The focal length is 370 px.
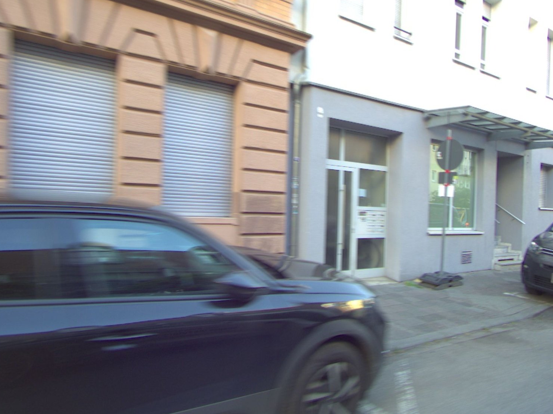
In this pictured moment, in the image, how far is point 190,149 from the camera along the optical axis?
5649 millimetres

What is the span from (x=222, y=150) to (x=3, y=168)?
2950mm

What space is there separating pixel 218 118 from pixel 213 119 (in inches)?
4.6

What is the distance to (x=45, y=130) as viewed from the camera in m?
4.61

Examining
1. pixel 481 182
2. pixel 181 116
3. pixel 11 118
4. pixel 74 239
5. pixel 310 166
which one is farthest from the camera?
pixel 481 182

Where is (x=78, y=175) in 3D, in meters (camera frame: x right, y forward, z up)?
(-2.63, 4.79, 0.40)

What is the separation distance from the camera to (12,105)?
4.39 metres

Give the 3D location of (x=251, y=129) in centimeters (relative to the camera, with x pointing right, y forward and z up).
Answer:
(-41, 589, 120)

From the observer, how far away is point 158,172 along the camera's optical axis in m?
5.10

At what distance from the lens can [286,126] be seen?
6514 millimetres

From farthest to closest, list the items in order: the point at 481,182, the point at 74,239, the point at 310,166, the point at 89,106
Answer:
the point at 481,182, the point at 310,166, the point at 89,106, the point at 74,239

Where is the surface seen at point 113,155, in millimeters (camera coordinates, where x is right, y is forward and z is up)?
(-2222, 4953, 672)

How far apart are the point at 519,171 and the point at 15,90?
1162 cm

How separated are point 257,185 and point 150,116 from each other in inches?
75.0

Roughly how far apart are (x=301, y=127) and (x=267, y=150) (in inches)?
32.5

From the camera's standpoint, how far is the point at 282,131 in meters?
6.25

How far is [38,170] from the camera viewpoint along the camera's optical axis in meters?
4.60

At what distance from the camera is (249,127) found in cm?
589

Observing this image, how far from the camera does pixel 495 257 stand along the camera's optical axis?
10.0 m

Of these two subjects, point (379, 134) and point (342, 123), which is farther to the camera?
point (379, 134)

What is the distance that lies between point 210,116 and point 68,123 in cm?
201

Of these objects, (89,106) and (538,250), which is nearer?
(89,106)

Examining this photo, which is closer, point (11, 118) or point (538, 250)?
point (11, 118)
